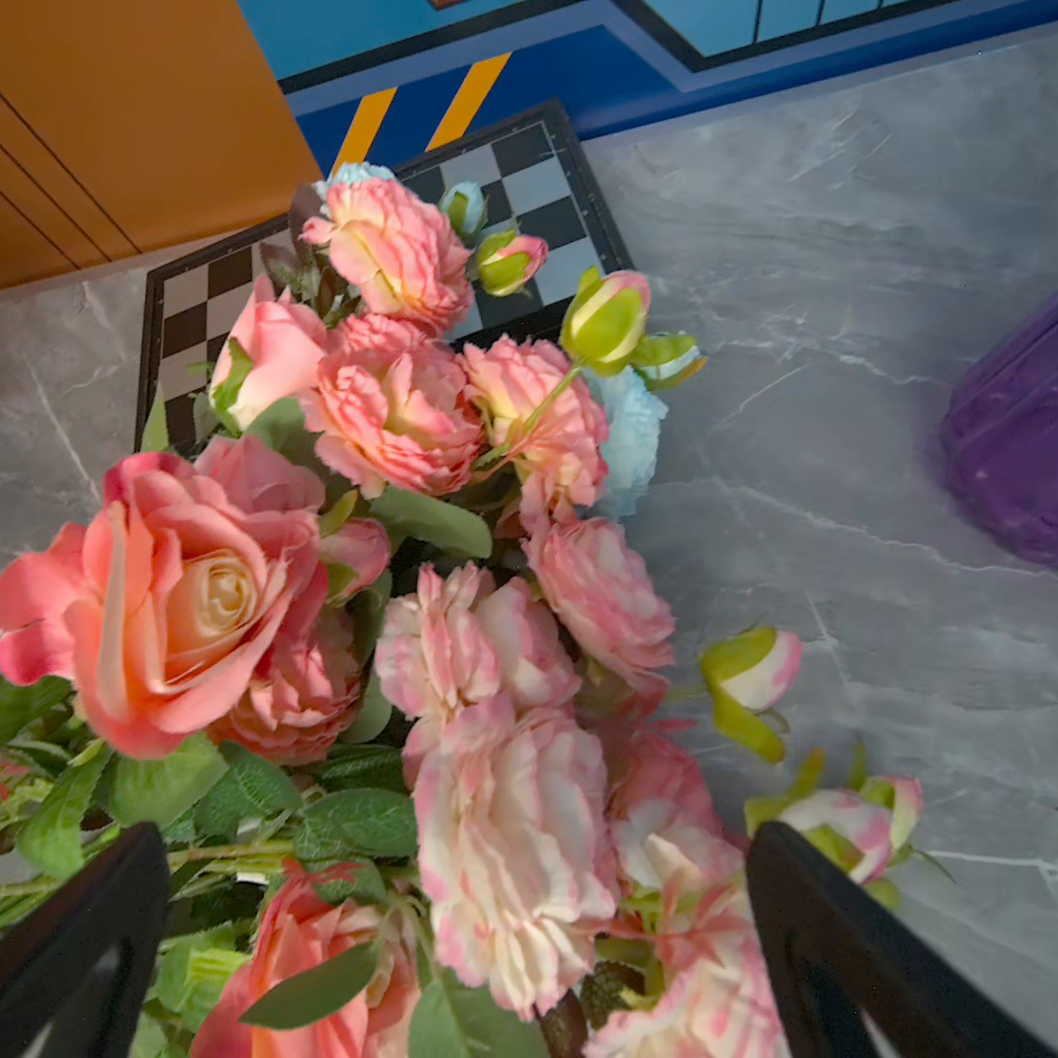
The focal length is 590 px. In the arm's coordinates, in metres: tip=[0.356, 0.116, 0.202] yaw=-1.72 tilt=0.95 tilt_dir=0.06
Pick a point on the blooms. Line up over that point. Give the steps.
Blooms: at (177, 595)
Where the gripper would land: (530, 844)
Error right in the picture ≈ -0.079 m
Error up in the picture ≈ 0.054 m
Picture right, in the arm's axes = (cos(yaw), sin(yaw)) = (cos(-1.72), sin(-1.72)) = (-0.149, -0.989)
Picture up, in the arm's axes = (-sin(yaw), cos(yaw)) = (0.989, -0.149)
Move = error right × picture right + error up × picture up = -0.079 × (-0.149, -0.989) + 0.054 × (0.989, -0.149) = (0.065, 0.070) m
New position = tip + move = (0.356, 0.116) + (0.065, 0.070) = (0.421, 0.186) m
Length of the move = √(0.065² + 0.070²) = 0.096 m
Lined up already (within 0.02 m)? 0.096 ≥ 0.02, so no
